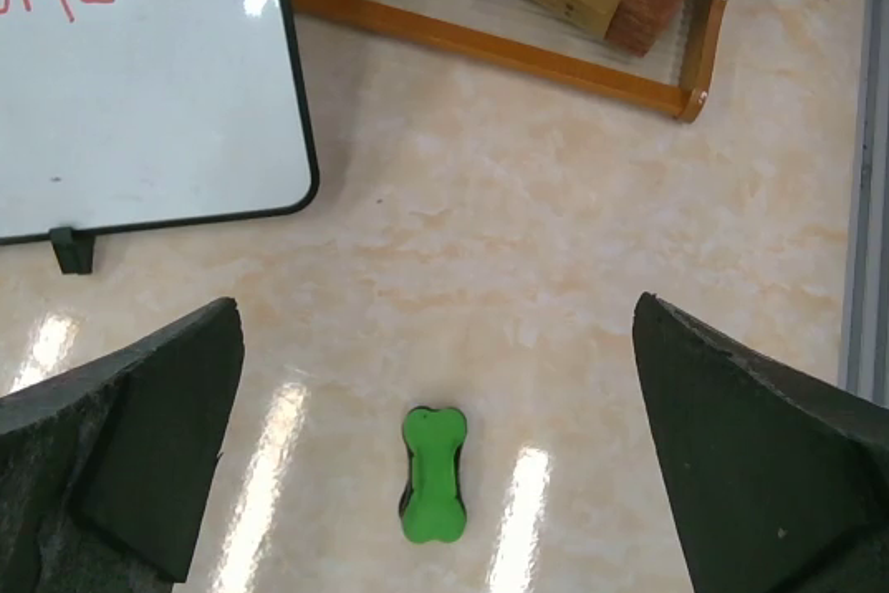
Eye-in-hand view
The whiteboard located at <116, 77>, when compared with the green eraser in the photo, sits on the left.
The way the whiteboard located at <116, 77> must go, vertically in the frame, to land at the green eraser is down.
